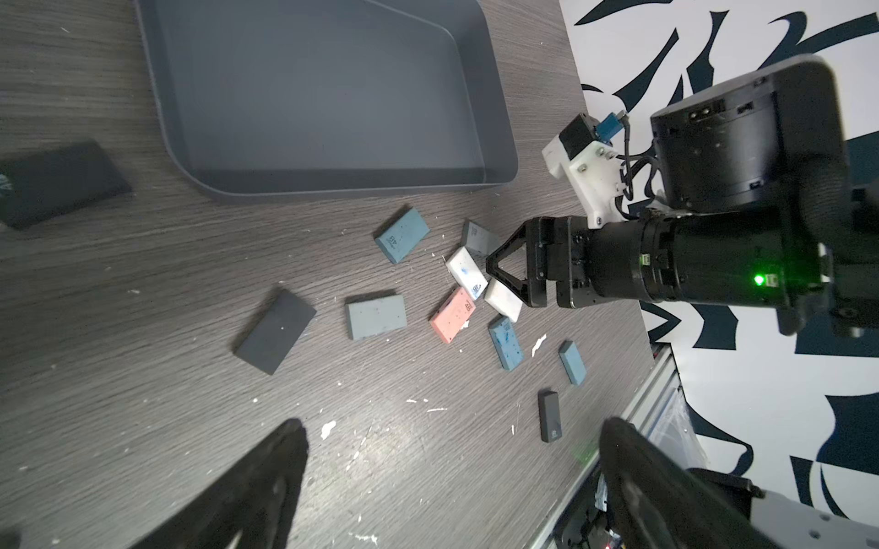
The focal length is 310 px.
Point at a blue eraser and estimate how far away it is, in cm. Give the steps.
Position in the image: (407, 231)
Edge pixels: (384, 253), (423, 219)
Size in the image = √((423 − 384)² + (253 − 219)²) = 52 px
Real size ≈ 4.6 cm
Depth = focal length × real size / size in the image = 310 × 4.6 / 52 = 27.4 cm
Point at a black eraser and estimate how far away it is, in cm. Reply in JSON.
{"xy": [267, 346], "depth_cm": 18.6}
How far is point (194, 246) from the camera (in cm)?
18.0
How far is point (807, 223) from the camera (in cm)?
14.3
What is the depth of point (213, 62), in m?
0.198
